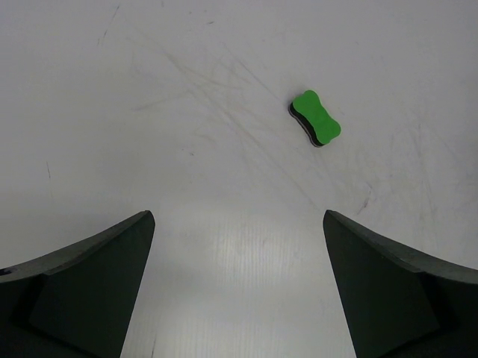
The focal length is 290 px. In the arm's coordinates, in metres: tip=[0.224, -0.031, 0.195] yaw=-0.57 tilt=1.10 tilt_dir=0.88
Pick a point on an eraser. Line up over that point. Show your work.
Eraser: at (306, 108)
Where the gripper would land: (199, 230)
Offset right in the picture ≈ 0.132 m
Offset up in the picture ≈ 0.157 m
Picture right, in the arm's axes = (cos(yaw), sin(yaw)) = (cos(-0.57), sin(-0.57)) = (0.842, -0.540)
Picture up, in the arm's axes = (-sin(yaw), cos(yaw)) = (0.540, 0.842)
Move = offset right × picture right + offset up × picture up = 0.132 × (0.842, -0.540) + 0.157 × (0.540, 0.842) = (0.196, 0.061) m
New position = tip + move = (0.224, -0.031) + (0.196, 0.061) = (0.420, 0.030) m
Distance to move = √(0.196² + 0.061²) = 0.205 m
Lined up before the move (within 0.02 m)? 0.205 ≥ 0.02, so no
